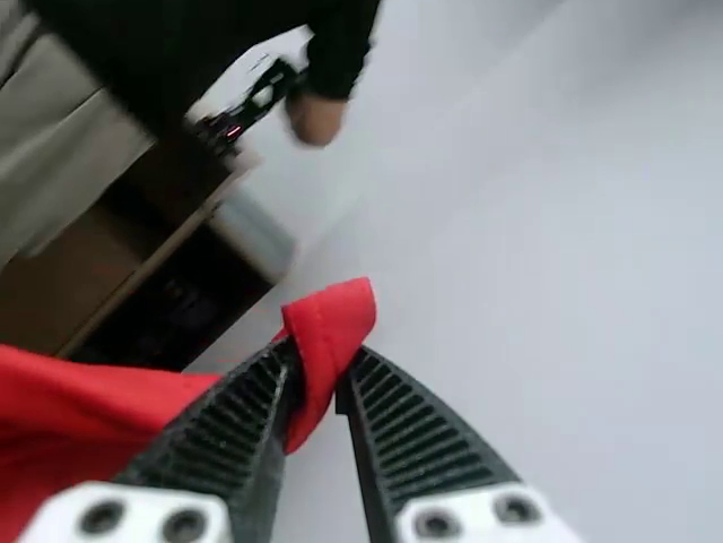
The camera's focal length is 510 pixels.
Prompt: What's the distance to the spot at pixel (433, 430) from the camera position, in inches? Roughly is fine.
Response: Its depth is about 4 in.

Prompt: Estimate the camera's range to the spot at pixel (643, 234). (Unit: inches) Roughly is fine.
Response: Maybe 28 in.

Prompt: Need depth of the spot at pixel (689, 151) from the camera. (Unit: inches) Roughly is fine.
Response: It's 30 in away.

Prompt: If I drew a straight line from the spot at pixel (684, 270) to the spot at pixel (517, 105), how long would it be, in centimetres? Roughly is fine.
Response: approx 69 cm

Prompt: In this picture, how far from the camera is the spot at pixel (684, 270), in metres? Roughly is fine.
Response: Depth: 0.63 m.

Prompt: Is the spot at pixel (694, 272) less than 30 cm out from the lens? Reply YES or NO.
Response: NO.

